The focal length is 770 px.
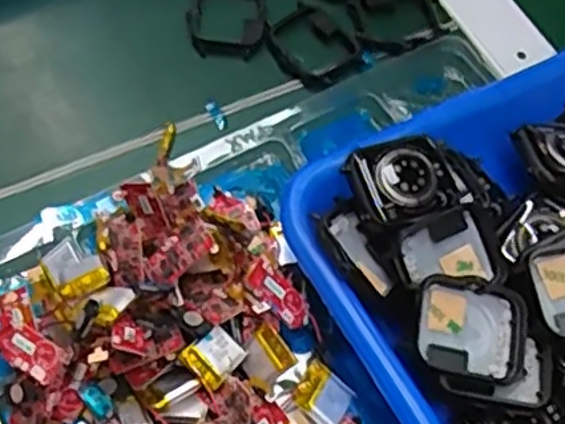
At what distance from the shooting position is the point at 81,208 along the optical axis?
318mm

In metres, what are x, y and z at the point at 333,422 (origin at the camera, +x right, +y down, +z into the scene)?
(0.018, 0.077, 0.285)

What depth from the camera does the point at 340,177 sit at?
1.015 ft

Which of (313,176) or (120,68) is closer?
(313,176)

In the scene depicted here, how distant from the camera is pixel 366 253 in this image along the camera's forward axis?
12.28 inches

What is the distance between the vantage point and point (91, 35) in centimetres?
37.7

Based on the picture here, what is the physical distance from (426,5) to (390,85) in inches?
2.28

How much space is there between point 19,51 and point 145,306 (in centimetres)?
16.7

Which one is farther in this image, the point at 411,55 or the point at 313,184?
the point at 411,55

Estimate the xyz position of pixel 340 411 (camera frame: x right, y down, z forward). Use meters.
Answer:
(0.022, 0.074, 0.287)

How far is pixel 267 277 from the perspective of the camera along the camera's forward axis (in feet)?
0.97

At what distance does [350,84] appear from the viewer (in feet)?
1.21

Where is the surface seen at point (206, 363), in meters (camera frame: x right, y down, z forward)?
(-0.028, 0.055, 0.281)

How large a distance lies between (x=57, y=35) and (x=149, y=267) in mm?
155

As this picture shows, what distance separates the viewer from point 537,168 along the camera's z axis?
32.1 cm

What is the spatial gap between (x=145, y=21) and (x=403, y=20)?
0.435ft

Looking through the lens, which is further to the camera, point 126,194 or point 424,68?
point 424,68

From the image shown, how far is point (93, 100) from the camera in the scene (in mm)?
369

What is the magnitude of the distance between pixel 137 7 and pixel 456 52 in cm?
16.3

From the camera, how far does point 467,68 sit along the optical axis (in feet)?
1.29
